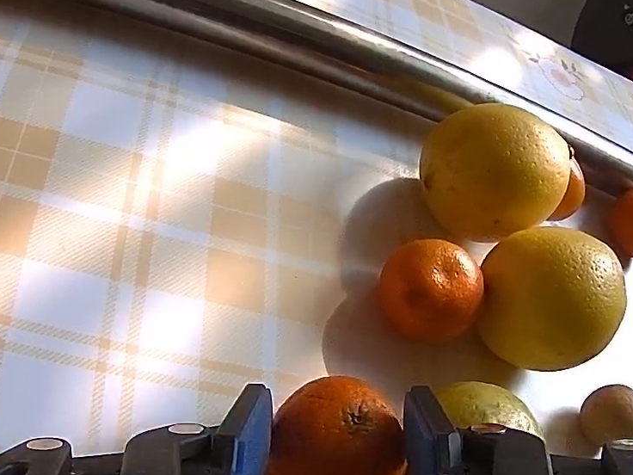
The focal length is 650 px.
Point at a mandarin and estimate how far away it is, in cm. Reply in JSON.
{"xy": [431, 288], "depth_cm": 20.5}
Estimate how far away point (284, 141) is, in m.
0.24
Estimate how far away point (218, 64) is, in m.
0.25
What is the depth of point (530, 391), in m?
0.24
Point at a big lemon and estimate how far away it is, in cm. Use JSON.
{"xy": [554, 297], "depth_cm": 20.6}
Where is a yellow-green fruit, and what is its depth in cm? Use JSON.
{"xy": [485, 407], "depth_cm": 17.3}
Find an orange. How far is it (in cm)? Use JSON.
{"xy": [341, 443], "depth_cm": 14.1}
